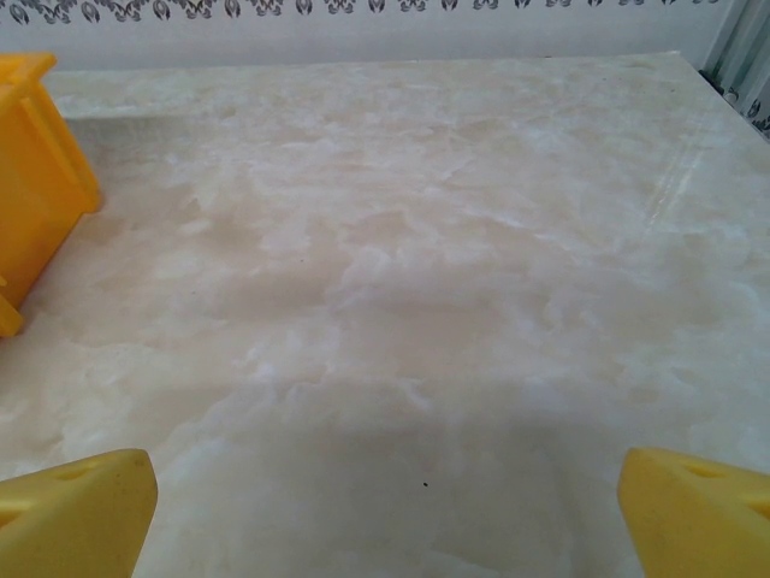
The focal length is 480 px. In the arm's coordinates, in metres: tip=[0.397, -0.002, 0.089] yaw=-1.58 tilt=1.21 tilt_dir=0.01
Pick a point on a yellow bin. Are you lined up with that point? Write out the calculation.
Yellow bin: pixel (36, 170)
Where the gripper would land if lowered vertically: (398, 575)
Offset right in the picture ≈ -0.176 m
Offset up in the picture ≈ 0.167 m
Picture right, in the arm's axes = (cos(yaw), sin(yaw)) = (cos(-1.58), sin(-1.58)) = (-0.009, -1.000)
Picture up, in the arm's axes = (-sin(yaw), cos(yaw)) = (1.000, -0.009)
Move = offset right * picture right + offset up * picture up = -0.176 * (-0.009, -1.000) + 0.167 * (1.000, -0.009) = (0.169, 0.174) m
Target = tip + move = (0.397, -0.002) + (0.169, 0.174) = (0.566, 0.172) m
Distance to move = sqrt(0.169^2 + 0.174^2) = 0.243 m
Lined up (within 0.02 m)? 0.243 >= 0.02, so no
